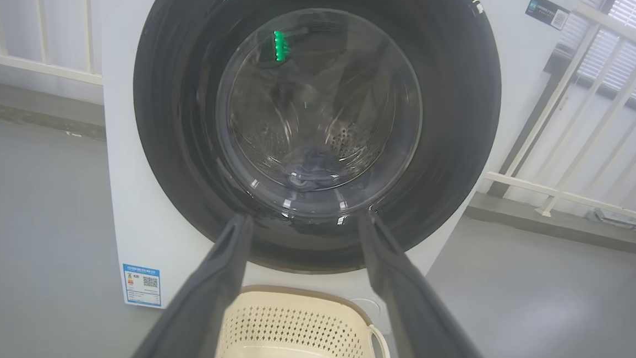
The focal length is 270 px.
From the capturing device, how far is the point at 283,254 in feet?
1.407

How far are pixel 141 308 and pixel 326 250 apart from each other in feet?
1.379

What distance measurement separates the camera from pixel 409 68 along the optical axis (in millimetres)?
348

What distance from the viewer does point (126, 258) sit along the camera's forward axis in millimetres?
466

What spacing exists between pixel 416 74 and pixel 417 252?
1.046 feet

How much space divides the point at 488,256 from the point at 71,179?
1497mm

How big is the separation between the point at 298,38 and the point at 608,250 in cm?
188.6

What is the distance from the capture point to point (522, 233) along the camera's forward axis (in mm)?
1299

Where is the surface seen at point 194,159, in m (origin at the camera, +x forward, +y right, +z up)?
(0.370, -0.173, 0.026)

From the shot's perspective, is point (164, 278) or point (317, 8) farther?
point (164, 278)

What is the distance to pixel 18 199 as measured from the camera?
0.680 meters

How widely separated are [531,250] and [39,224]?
5.742 ft

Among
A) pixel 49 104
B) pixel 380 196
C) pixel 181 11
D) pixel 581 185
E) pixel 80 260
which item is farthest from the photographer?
pixel 581 185

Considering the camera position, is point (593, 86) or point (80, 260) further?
point (593, 86)

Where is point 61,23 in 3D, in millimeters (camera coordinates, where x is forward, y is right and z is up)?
(823, -870, 527)

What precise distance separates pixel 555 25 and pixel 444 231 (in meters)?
0.346

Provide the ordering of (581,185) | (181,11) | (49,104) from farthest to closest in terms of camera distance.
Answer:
1. (581,185)
2. (49,104)
3. (181,11)

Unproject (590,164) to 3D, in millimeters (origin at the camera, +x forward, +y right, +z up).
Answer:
(1317, 1386, 71)

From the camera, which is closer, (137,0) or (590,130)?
(137,0)

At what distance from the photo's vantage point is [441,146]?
0.373 m

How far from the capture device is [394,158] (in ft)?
1.372

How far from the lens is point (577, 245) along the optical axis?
1297 mm

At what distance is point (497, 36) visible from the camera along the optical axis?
0.343m
